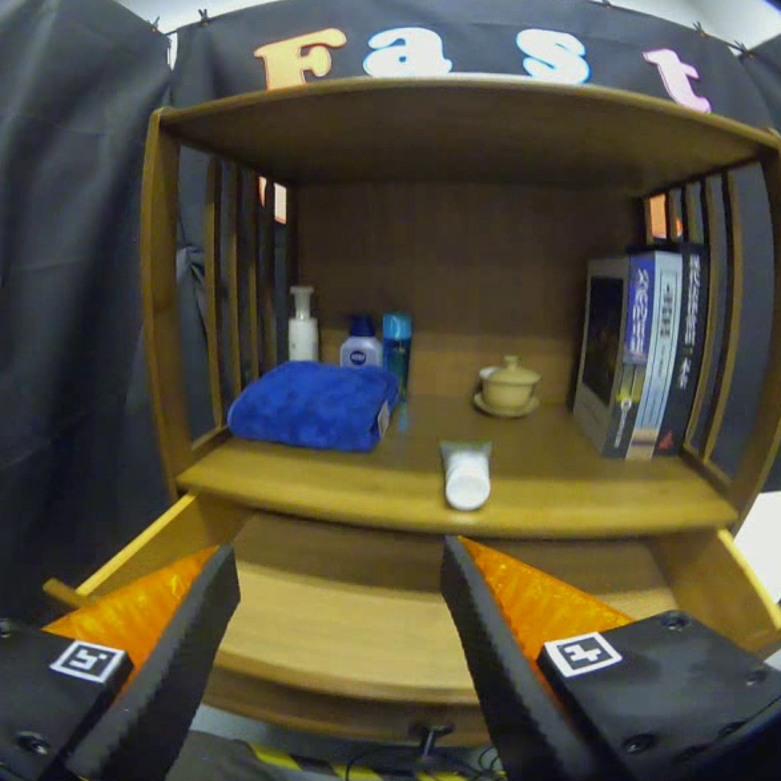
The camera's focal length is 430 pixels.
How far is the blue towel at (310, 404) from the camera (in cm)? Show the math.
Physical size ~ 18.7 cm
Edge pixels: (237, 398), (386, 411)
Apparent size = sqrt((386 - 237)**2 + (411 - 398)**2) = 150 px
Distance from the camera = focal length * physical size / apparent size = 430 * 18.7 / 150 = 53.6 cm
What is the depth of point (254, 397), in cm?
53.4
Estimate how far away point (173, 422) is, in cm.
40.5
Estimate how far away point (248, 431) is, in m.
0.521
